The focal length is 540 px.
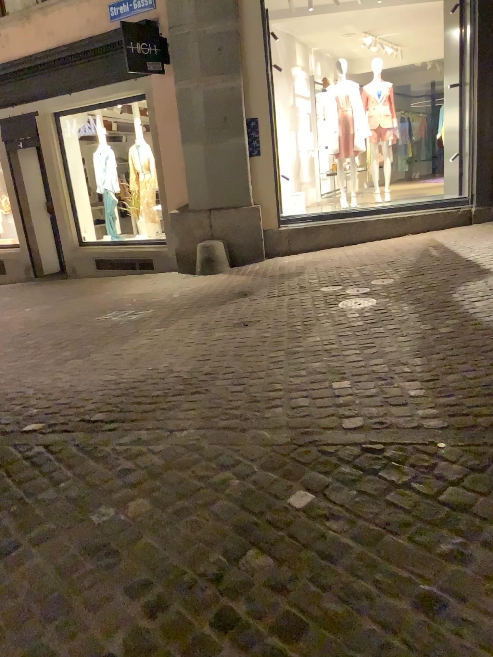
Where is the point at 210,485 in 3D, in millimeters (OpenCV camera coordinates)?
(-133, 627, 2080)

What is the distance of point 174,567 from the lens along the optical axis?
1.70m

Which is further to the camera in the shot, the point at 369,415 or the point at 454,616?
the point at 369,415

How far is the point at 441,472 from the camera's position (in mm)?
1935

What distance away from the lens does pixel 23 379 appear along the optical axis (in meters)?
3.60

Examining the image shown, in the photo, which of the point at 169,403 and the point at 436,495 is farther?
the point at 169,403

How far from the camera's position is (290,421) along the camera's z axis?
8.13 ft

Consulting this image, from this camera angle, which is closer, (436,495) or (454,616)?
(454,616)

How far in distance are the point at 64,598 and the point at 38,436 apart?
1.18 meters

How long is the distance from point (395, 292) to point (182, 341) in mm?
1802

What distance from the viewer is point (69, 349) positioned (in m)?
4.24

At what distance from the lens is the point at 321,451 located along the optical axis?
2.18 meters

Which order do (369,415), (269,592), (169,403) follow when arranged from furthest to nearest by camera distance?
(169,403) → (369,415) → (269,592)

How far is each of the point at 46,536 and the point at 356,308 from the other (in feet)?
9.38

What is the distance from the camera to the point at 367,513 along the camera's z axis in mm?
1794

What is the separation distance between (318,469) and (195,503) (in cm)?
48

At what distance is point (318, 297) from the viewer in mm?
4691

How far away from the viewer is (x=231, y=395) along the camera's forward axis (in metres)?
2.85

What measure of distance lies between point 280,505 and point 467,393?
3.59ft

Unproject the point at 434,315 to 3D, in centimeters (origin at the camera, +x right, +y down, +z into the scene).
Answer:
(127, -4, 366)

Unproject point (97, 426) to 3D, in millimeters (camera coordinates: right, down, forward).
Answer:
(-740, 525, 2723)

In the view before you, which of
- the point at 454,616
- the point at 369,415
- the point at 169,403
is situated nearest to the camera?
the point at 454,616

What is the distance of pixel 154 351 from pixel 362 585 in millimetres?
2599
